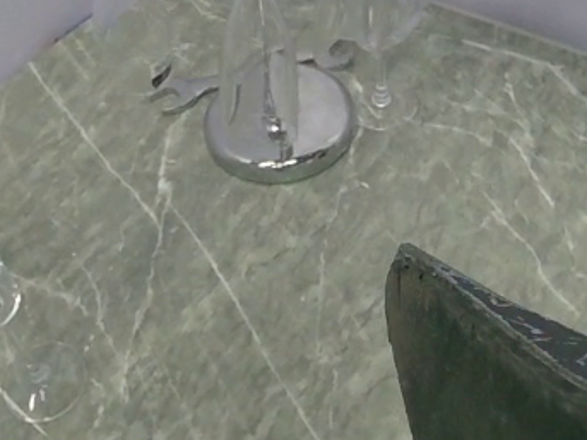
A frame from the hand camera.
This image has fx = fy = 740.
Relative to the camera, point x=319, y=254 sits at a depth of 634 mm.
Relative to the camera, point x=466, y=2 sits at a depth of 862 mm.
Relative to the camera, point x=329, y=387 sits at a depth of 561 mm.
